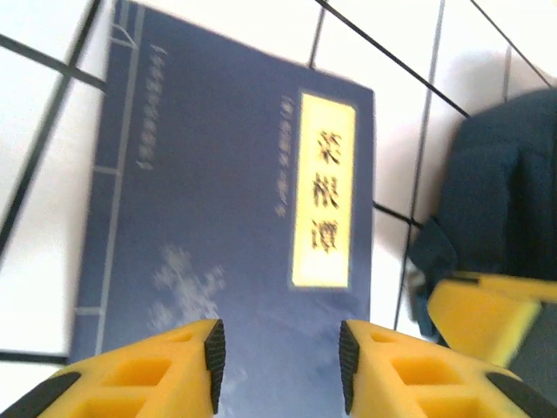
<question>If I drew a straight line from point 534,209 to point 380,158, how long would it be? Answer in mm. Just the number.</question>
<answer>86</answer>
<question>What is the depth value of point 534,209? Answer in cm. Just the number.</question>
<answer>18.5</answer>
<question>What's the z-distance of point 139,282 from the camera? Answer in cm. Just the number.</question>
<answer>12.6</answer>
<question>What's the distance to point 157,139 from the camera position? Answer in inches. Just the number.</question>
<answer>5.2</answer>
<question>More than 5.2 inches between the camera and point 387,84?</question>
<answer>Yes.</answer>
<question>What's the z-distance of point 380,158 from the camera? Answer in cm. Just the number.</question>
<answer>21.1</answer>
